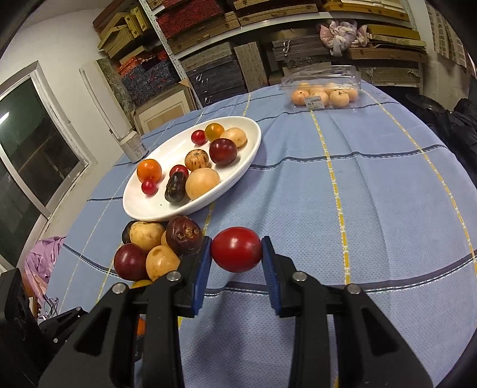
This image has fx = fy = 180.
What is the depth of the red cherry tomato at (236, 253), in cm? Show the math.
Actual span ≈ 3.2 cm
Endpoints: (236, 226), (236, 272)
Apparent span = 272 − 226 = 46 px
Distance = focal length × actual span ÷ apparent span = 180 × 3.2 ÷ 46 = 12.5 cm
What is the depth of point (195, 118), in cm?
54.2
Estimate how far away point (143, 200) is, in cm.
29.0
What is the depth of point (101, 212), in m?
0.364
